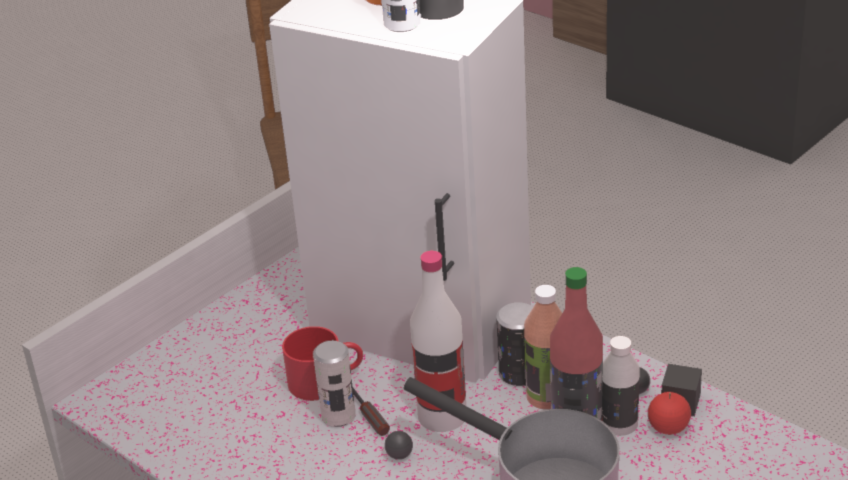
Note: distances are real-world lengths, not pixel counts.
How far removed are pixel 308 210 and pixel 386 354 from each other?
0.277 meters

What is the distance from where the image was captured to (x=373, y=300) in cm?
240.8

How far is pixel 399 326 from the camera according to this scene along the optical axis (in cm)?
241.3

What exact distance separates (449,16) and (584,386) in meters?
0.564

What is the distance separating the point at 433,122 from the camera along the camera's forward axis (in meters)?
2.153

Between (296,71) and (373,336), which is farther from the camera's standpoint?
(373,336)

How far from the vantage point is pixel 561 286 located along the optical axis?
12.926 feet

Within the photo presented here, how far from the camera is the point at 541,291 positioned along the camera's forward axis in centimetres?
225.2

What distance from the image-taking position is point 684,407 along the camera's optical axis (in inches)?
88.66

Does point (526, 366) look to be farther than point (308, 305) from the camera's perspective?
No

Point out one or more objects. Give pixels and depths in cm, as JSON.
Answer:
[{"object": "bottle", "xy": [540, 346], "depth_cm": 227.3}]

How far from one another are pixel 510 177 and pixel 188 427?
2.067ft

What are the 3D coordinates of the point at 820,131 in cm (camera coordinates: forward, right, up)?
(441.2, 114.8, 31.4)

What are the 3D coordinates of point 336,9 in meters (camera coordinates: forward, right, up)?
(2.221, -0.128, 0.336)

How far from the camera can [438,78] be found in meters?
2.106

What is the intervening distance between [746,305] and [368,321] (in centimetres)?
165.4

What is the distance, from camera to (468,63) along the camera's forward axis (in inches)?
82.13
